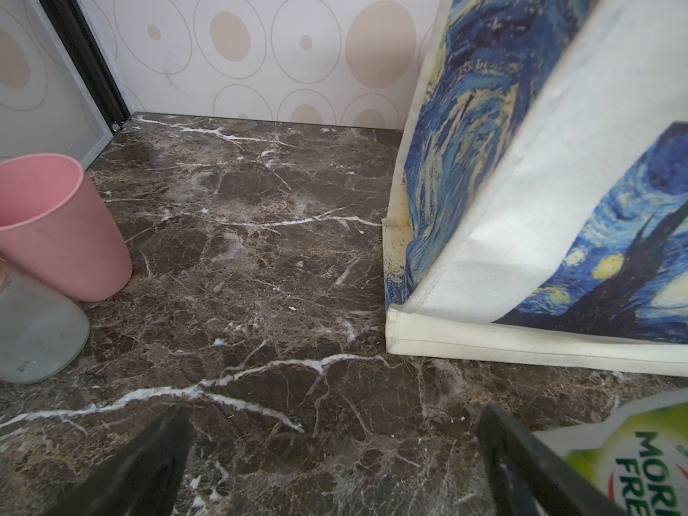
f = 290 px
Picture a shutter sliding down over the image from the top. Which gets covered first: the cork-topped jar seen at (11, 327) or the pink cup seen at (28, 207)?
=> The pink cup
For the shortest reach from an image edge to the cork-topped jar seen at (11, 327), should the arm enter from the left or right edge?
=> Left
